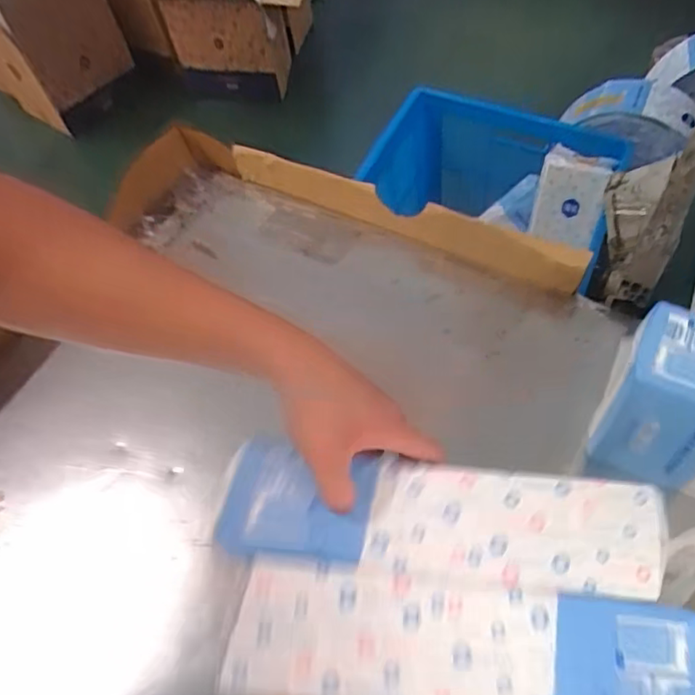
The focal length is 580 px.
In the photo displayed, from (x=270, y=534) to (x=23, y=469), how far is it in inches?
13.87

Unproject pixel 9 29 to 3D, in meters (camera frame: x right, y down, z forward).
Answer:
(-0.852, -0.803, 1.929)

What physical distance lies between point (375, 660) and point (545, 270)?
0.51 metres

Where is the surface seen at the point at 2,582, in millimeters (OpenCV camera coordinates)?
(-319, 228, 585)

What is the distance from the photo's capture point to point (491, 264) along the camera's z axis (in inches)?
28.69

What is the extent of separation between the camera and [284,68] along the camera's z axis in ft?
6.74

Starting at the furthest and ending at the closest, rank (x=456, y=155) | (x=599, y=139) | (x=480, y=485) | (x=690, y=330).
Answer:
(x=456, y=155) → (x=599, y=139) → (x=690, y=330) → (x=480, y=485)

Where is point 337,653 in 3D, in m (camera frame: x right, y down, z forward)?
(-0.007, 0.196, 0.348)

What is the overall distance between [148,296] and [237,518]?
0.16m

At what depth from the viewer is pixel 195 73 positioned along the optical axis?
87.45 inches

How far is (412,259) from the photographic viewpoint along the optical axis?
76.7 cm

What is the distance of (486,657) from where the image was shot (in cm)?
33.2

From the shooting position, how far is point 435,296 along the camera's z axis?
0.73 metres

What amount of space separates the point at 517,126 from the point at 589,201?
0.26 metres

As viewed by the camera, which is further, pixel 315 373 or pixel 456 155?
pixel 456 155

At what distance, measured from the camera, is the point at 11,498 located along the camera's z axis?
24.63 inches

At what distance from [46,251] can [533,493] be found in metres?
0.34

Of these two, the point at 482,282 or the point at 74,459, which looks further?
the point at 482,282

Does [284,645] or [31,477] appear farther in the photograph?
[31,477]

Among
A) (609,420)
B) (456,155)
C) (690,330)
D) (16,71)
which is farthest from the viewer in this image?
(16,71)

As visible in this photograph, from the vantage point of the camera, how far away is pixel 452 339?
0.70 metres

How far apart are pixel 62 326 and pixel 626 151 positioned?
1.35m

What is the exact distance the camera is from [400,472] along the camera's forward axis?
423 millimetres
